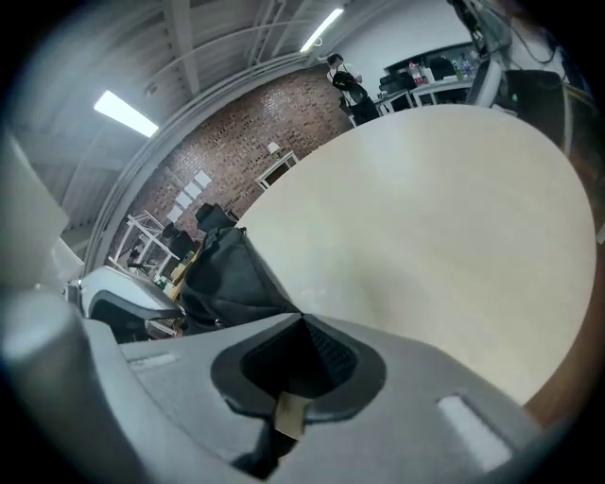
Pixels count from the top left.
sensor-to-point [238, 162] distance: 2.49 m.
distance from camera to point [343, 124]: 3.17 m.
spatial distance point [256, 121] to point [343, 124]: 2.35 m.
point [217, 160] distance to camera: 2.30 m.
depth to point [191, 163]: 2.08 m.
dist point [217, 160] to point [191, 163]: 0.52 m.
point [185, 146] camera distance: 1.92 m.
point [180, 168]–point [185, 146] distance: 0.43 m.
